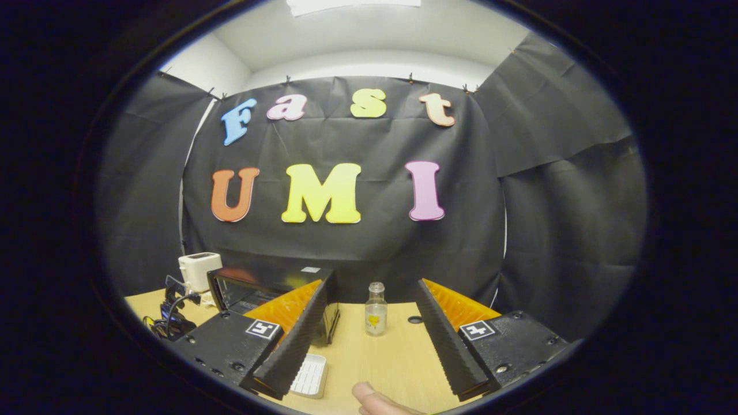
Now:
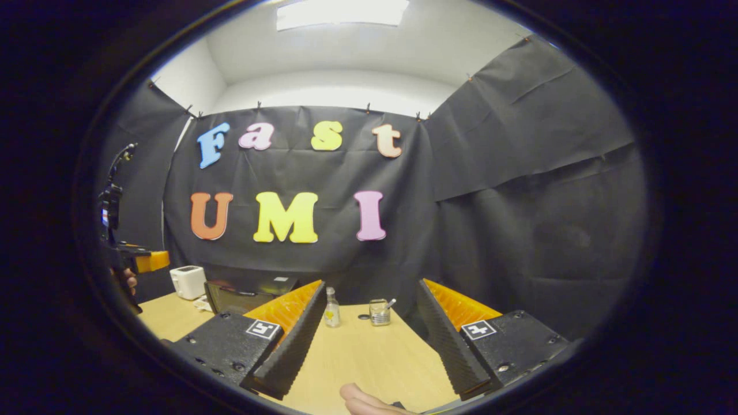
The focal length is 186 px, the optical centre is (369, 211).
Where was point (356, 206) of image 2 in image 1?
[408, 178]
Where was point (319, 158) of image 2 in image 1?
[360, 126]
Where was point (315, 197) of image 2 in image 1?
[357, 168]
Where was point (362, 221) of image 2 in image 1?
[416, 196]
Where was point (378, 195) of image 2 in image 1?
[434, 166]
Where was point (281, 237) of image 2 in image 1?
[316, 217]
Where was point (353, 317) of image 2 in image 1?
[402, 321]
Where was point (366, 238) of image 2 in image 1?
[421, 217]
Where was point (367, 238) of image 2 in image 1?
[422, 218]
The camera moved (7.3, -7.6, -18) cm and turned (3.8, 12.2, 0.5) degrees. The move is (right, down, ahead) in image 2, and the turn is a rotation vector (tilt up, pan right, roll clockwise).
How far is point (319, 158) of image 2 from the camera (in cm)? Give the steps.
Match in image 1: (360, 126)
Lens distortion: too large to triangulate
Depth ≈ 102.5 cm
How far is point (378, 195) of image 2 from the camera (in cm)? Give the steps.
Match in image 1: (434, 166)
Lens distortion: too large to triangulate
Depth ≈ 103.8 cm
